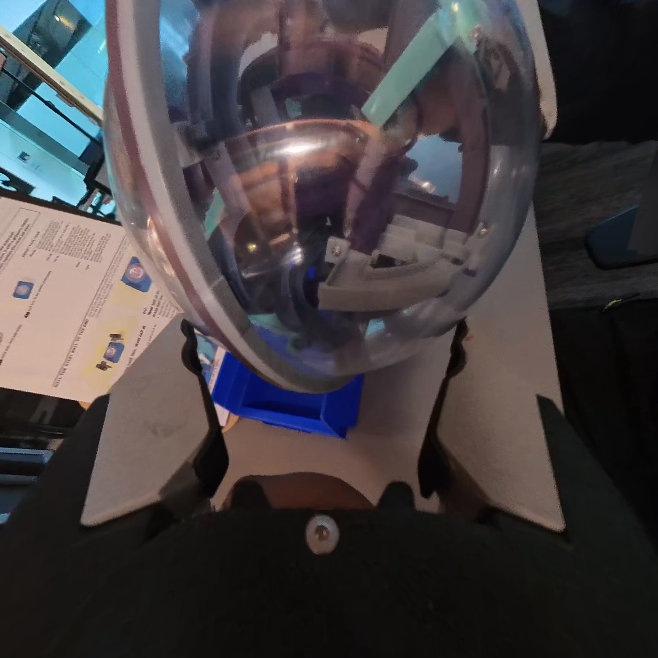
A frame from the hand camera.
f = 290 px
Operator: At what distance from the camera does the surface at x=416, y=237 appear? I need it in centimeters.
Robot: 8.4 centimeters.
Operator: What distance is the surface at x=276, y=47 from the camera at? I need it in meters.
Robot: 0.073 meters.
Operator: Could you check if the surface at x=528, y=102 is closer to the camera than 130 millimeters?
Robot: Yes.
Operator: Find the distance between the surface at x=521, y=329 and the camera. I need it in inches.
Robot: 13.3 inches.
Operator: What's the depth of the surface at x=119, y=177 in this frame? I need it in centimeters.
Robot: 7.7 centimeters.
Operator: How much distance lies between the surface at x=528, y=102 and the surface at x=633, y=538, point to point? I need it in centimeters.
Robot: 10.7 centimeters.
